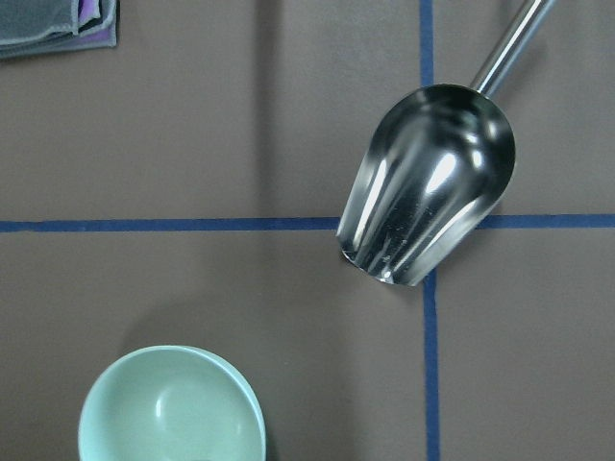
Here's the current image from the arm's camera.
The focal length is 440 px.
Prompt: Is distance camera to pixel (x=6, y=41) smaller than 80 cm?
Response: yes

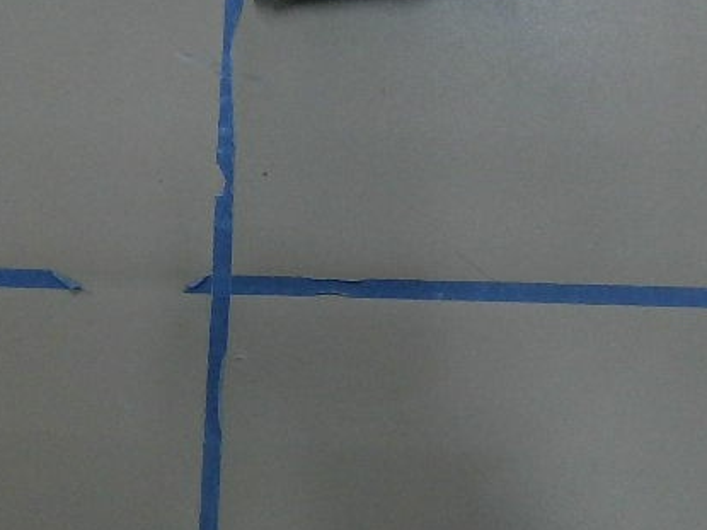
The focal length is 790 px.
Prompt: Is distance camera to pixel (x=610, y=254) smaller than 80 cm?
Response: yes

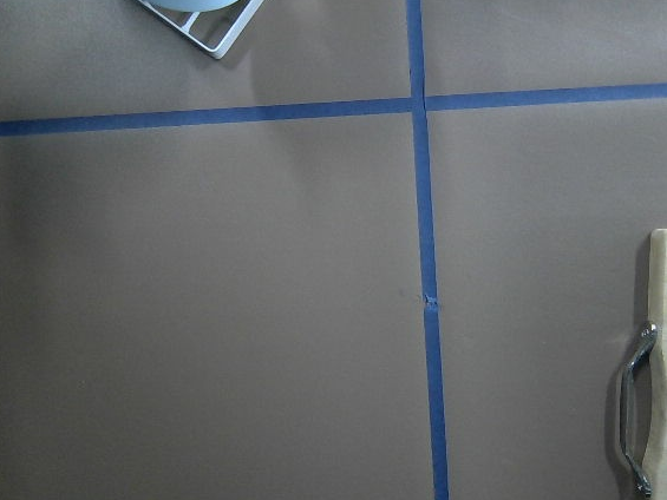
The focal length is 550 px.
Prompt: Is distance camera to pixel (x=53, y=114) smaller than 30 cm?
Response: no

